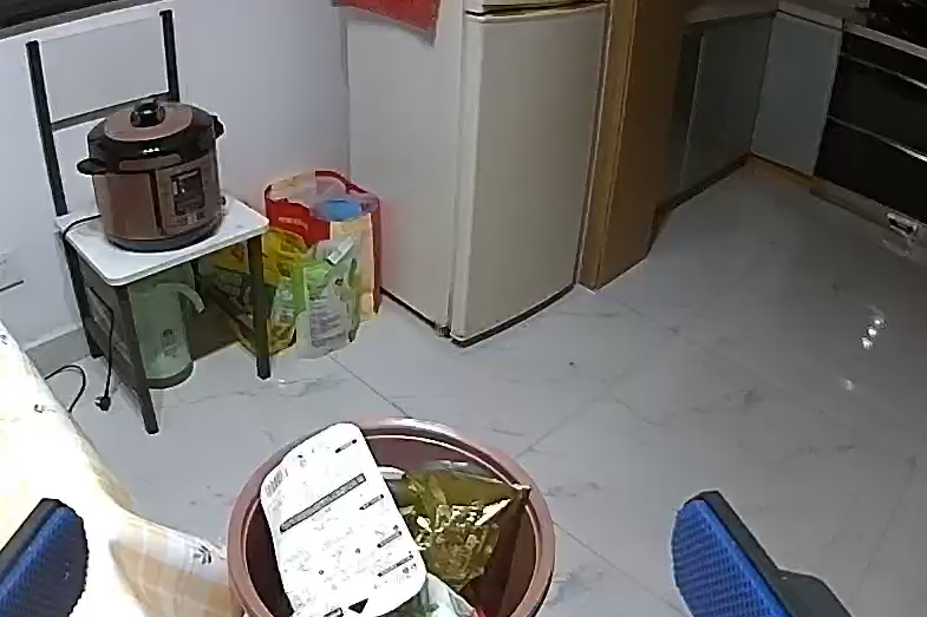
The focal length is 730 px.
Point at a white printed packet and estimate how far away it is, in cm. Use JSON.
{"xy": [338, 536], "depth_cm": 53.1}
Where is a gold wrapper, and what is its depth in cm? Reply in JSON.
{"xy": [456, 524], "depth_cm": 55.8}
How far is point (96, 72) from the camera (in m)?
1.56
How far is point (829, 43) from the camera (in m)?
2.43
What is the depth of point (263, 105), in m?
1.90
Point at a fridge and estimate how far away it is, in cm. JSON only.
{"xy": [497, 40], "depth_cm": 147.3}
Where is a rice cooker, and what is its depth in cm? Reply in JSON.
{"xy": [155, 176], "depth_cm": 136.1}
